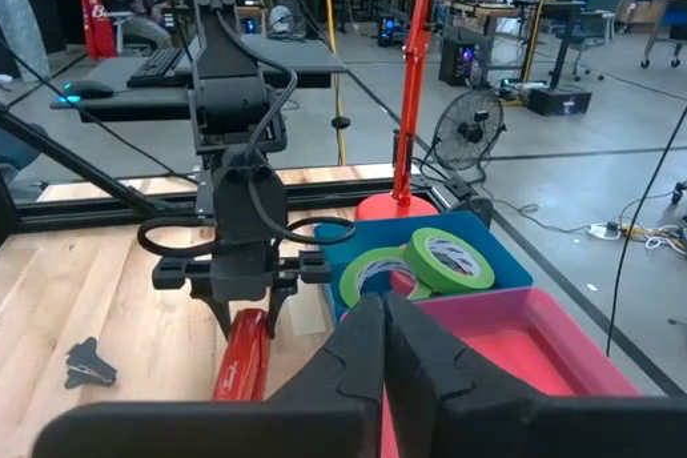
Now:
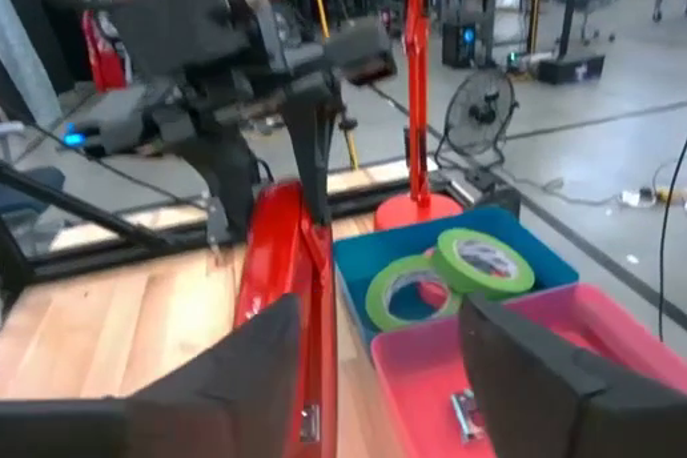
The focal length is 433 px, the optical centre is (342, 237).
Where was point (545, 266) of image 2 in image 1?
[505, 271]
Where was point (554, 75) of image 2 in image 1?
[543, 105]
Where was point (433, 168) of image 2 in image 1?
[416, 172]
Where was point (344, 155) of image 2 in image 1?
[334, 151]
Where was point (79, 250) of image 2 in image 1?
[69, 204]
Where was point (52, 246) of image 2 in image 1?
[42, 198]
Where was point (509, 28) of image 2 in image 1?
[506, 54]
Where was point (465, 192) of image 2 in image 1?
[443, 197]
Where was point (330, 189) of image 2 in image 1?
[318, 180]
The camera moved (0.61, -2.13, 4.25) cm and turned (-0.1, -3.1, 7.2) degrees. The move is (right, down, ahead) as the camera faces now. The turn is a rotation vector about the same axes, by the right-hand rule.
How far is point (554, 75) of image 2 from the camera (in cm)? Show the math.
Match in image 1: (543, 105)
Lens distortion: small
Corrected for the turn = (543, 105) rotated by (0.1, 3.1, -7.2) degrees = (553, 74)
Disparity in x = 553 - 554 = -1 px, too small to triangulate
Estimated depth ≈ 408.7 cm
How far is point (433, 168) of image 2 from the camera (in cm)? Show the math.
Match in image 1: (416, 172)
Lens distortion: small
Corrected for the turn = (416, 172) rotated by (0.1, 3.1, -7.2) degrees = (431, 160)
Disparity in y = 160 - 168 = -8 px, too small to triangulate
Estimated depth ≈ 88.0 cm
